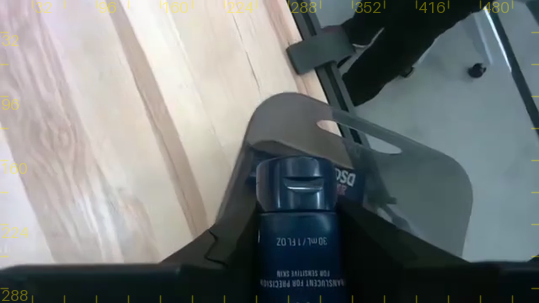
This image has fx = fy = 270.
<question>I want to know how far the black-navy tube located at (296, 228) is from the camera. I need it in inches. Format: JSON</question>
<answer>{"result_in": 3}</answer>
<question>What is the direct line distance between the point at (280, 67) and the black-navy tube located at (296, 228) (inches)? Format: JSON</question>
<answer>{"result_in": 7}</answer>
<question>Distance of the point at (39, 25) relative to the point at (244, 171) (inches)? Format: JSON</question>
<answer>{"result_in": 7}</answer>
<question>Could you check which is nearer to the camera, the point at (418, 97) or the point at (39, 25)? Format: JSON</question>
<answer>{"result": "point at (39, 25)"}</answer>
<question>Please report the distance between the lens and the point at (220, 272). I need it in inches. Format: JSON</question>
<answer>{"result_in": 2}</answer>
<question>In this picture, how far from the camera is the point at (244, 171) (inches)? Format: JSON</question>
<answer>{"result_in": 9}</answer>
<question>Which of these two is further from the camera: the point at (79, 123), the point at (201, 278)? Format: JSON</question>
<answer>{"result": "point at (79, 123)"}</answer>
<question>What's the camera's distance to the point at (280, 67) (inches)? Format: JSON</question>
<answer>{"result_in": 10}</answer>
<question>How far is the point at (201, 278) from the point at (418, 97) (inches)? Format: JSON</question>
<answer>{"result_in": 50}</answer>
